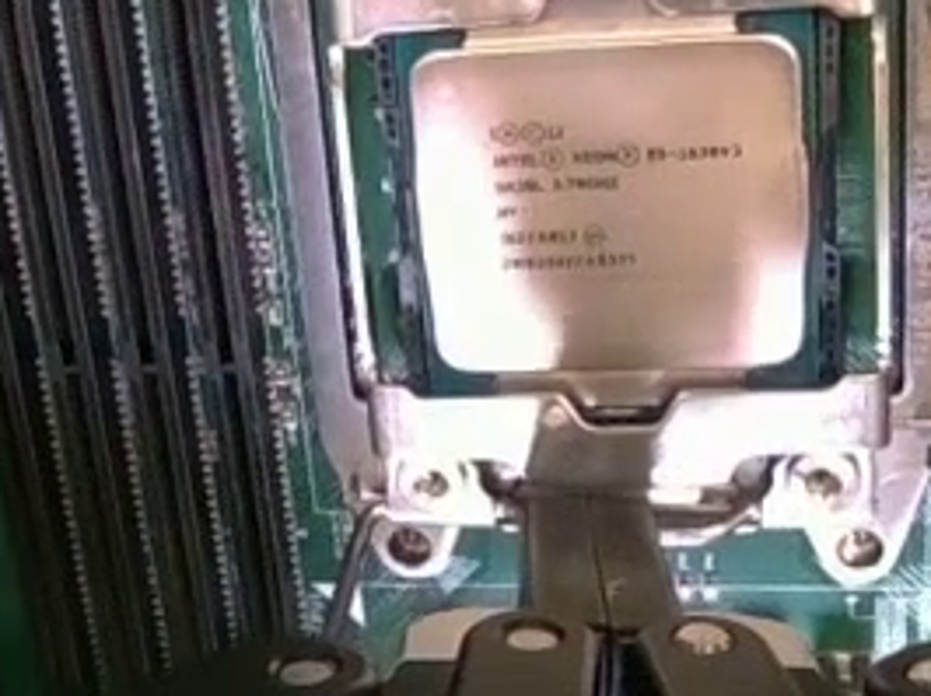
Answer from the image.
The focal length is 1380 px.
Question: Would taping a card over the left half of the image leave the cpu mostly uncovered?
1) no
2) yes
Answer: 2)

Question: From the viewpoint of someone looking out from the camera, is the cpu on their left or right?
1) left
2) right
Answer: 2)

